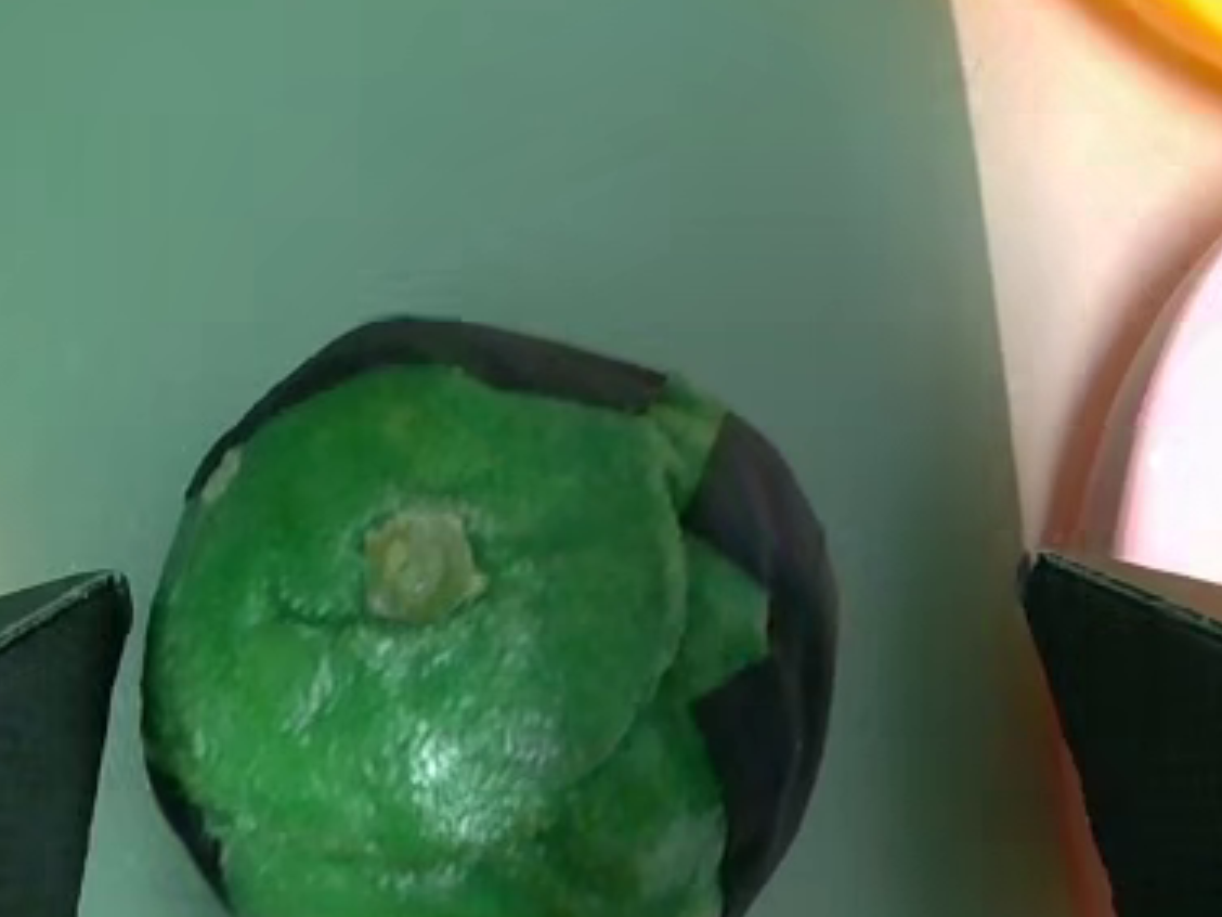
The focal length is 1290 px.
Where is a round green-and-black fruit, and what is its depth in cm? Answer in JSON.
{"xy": [495, 648], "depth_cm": 9.1}
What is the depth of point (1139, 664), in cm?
8.6
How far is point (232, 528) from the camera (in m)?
0.097
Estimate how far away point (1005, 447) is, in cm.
18.2
